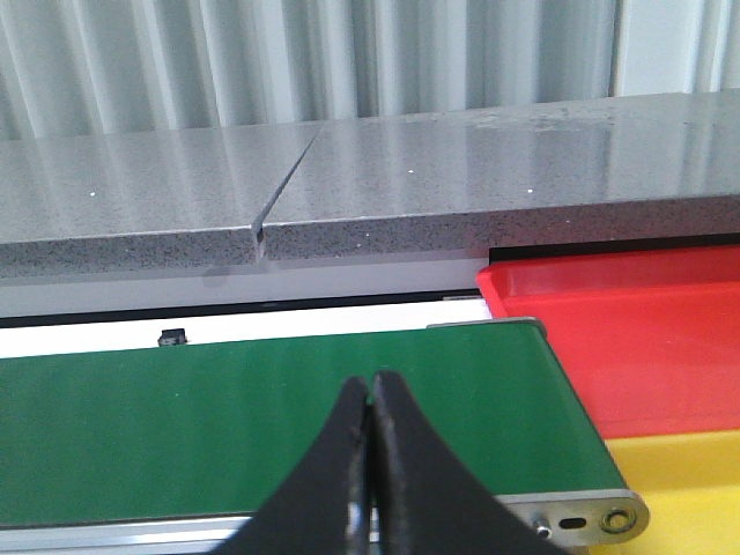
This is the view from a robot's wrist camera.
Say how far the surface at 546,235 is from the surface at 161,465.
38.7 centimeters
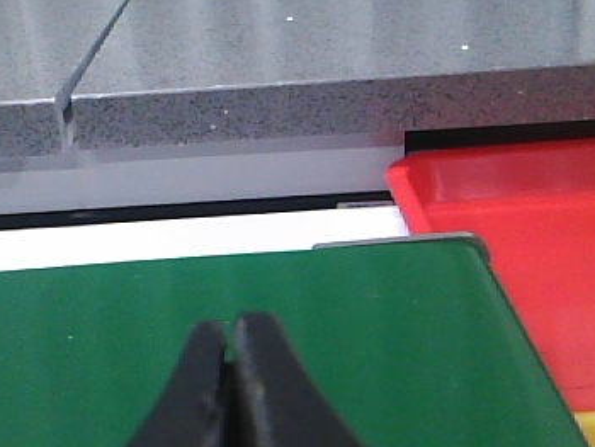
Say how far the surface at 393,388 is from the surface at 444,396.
1.7 centimeters
